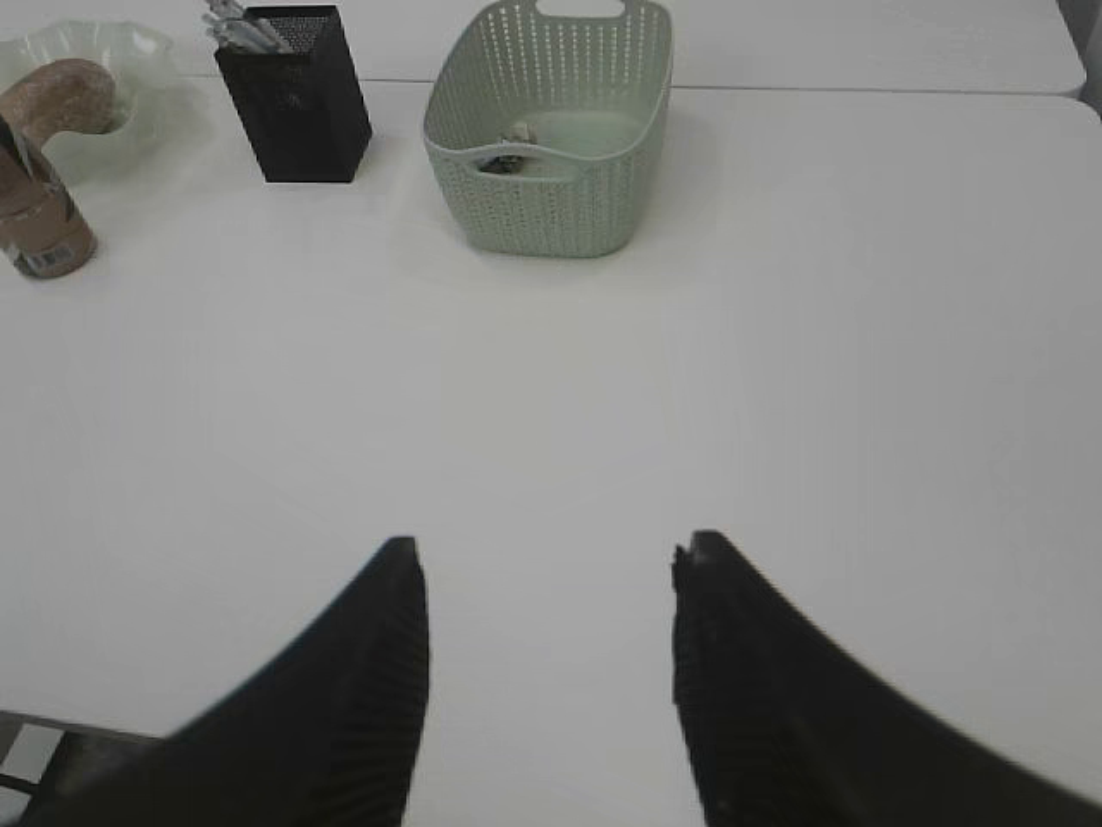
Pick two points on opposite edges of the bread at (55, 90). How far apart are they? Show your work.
Actual size ≈ 5.3 cm
Endpoints: (49, 64), (64, 129)
Apparent size = √((64 - 49)² + (129 - 64)²) = 67 px
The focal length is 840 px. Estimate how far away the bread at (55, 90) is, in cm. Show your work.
Depth = focal length × actual size / apparent size = 840 × 5.3 / 67 = 66.4 cm
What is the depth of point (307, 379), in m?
0.534
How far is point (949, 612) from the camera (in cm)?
40.4
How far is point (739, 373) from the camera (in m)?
0.508
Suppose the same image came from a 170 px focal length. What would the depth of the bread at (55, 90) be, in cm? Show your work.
Depth = focal length × actual size / apparent size = 170 × 5.3 / 67 = 13.4 cm
